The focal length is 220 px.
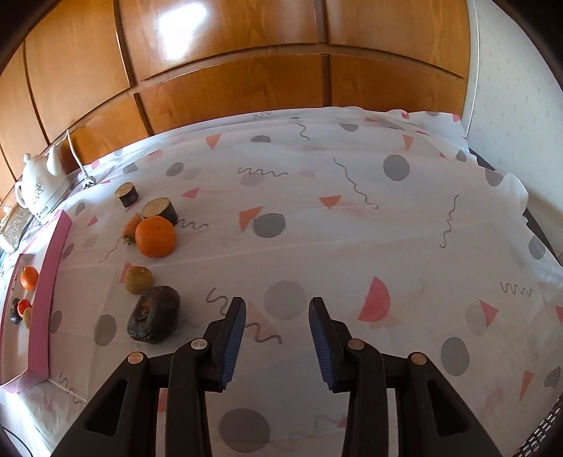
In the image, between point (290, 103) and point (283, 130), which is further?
point (290, 103)

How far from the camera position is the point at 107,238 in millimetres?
220

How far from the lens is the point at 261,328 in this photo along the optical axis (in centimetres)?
14.0

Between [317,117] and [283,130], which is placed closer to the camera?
[283,130]

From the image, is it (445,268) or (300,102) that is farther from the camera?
(300,102)

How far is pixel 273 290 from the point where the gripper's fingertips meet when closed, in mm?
30

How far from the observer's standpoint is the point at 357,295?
147 mm

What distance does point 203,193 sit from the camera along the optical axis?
0.825ft

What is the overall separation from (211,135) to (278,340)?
29.3cm

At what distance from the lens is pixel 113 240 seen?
0.216 m

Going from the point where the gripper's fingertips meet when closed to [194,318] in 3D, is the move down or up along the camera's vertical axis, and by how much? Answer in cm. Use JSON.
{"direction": "down", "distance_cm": 1.9}

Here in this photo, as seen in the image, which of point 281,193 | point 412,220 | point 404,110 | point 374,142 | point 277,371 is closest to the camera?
point 277,371

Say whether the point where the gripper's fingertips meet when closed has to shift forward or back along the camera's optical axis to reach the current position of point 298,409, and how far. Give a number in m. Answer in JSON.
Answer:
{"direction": "back", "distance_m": 0.028}

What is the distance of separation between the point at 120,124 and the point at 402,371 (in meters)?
0.596

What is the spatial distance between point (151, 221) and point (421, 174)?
0.939ft

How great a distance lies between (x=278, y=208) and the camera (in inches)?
8.57

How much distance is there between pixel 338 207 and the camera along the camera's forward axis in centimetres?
20.9

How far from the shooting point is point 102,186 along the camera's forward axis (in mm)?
286

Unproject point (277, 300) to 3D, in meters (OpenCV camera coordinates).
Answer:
(0.001, 0.040, 0.154)

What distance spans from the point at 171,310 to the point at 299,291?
0.302ft

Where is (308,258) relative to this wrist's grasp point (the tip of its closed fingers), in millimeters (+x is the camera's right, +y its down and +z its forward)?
(25, -26, 45)

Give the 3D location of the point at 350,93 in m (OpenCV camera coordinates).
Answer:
(0.150, -0.309, 0.340)

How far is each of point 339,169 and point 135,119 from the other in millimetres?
447

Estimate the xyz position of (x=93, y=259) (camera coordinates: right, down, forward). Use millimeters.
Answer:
(-227, 18, 197)

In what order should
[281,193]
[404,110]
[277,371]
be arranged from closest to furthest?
[277,371], [281,193], [404,110]

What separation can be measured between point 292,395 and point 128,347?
5.19 inches

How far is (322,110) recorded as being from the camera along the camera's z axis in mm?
358
